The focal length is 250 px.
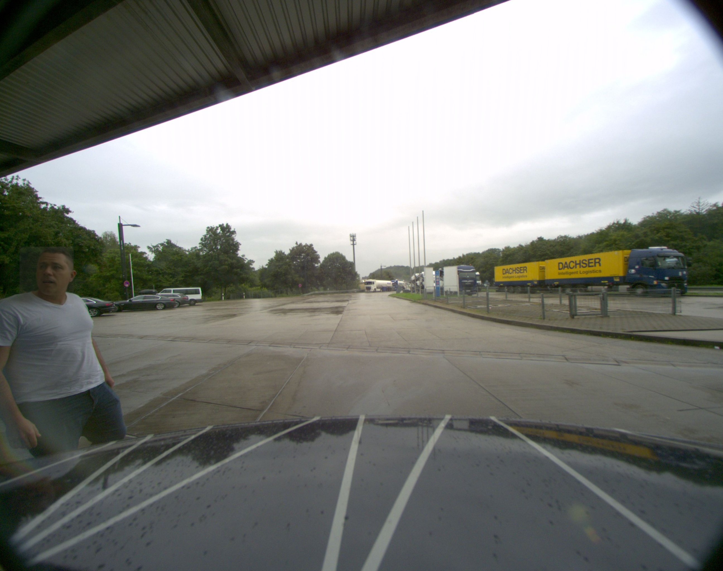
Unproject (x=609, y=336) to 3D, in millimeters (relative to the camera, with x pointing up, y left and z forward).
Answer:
(-1278, -6514, 6711)

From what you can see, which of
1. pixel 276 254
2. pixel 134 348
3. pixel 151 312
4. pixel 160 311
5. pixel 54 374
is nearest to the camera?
pixel 54 374

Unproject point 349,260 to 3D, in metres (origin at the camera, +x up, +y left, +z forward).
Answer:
(7.31, 3.62, 66.42)

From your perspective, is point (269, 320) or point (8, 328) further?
point (269, 320)

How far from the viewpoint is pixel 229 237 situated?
144 ft

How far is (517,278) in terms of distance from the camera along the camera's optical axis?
33698 millimetres

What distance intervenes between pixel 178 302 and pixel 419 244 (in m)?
27.1

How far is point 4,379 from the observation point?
1.29m

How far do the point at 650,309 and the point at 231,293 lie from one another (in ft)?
202

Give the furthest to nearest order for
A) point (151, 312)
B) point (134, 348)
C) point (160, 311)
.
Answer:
point (160, 311), point (151, 312), point (134, 348)

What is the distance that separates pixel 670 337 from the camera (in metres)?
6.30

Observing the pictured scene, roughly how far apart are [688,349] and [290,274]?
54.6 meters

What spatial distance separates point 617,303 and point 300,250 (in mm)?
55312

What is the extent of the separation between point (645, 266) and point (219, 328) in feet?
100

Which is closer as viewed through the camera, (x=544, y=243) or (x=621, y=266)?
(x=621, y=266)

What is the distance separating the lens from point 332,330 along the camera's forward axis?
31.4 feet

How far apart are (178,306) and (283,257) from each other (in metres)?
31.9

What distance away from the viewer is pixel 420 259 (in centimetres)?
3155

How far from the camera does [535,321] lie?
9261 millimetres

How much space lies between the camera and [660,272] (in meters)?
19.3

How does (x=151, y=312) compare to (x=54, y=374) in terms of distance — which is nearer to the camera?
(x=54, y=374)

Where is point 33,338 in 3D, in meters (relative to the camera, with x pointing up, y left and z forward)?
(-0.28, 1.86, 1.43)

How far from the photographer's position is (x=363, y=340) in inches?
304
